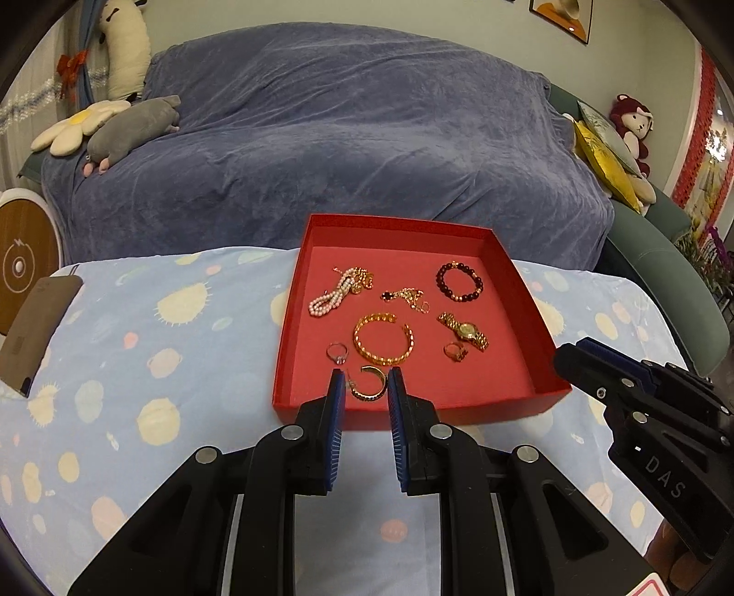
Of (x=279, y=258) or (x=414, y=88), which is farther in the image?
(x=414, y=88)

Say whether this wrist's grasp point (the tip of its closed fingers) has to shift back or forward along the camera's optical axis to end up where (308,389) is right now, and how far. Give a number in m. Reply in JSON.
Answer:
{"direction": "forward", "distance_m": 0.099}

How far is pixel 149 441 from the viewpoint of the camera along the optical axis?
16.7cm

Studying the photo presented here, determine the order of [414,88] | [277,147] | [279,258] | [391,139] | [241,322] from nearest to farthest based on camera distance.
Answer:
[241,322] → [279,258] → [277,147] → [391,139] → [414,88]

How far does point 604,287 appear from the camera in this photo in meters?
0.394

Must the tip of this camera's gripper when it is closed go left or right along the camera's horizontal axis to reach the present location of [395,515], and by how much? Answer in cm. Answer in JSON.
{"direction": "right", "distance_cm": 1.9}

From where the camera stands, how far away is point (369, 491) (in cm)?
17.8

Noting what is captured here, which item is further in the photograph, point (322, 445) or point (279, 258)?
point (279, 258)

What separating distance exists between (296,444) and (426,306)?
25.7cm

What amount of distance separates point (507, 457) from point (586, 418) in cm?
25.9

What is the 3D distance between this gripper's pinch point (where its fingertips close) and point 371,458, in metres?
0.103

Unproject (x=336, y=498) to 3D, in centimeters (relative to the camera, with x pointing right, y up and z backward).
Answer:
(-2.3, -13.7, -17.1)

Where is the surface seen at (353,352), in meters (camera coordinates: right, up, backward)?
(-0.014, -0.041, -0.260)

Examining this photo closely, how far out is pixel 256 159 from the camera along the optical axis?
0.635 metres

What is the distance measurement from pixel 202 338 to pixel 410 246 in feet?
0.897

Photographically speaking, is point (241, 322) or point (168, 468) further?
point (241, 322)

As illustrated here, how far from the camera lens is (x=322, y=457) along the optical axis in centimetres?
6.7

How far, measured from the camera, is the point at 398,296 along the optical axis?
1.031 ft

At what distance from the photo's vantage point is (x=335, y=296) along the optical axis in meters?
0.288

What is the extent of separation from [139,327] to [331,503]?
26.6 cm

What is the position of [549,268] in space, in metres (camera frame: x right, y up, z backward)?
(0.302, 0.066, -0.403)

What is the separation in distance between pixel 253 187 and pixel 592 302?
0.793m

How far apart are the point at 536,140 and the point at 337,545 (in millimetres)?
1405

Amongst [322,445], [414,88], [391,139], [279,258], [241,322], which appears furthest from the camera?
[414,88]

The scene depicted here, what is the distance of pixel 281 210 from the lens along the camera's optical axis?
70.2 cm

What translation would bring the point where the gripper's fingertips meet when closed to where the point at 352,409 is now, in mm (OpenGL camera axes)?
(-10, -30, -44)

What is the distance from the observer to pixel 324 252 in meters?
0.353
